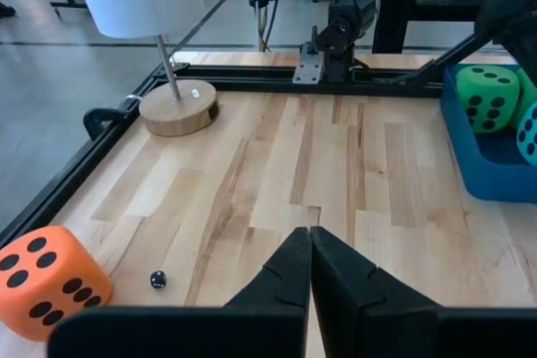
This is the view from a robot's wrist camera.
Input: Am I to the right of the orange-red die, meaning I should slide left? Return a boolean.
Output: true
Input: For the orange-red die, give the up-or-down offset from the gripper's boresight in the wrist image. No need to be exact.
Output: down by 0.12 m
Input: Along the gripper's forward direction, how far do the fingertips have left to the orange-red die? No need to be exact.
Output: about 0.14 m
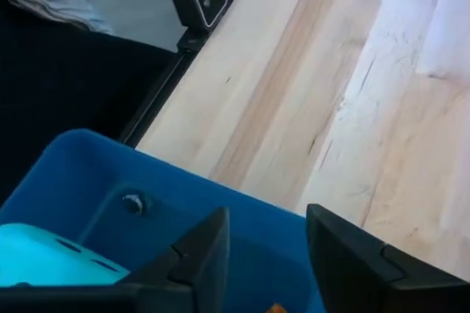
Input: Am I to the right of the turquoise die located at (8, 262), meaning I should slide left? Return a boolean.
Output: true
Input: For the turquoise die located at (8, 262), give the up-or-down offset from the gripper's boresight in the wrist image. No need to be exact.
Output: down by 0.03 m
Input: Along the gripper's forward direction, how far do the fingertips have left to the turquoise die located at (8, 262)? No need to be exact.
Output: about 0.02 m
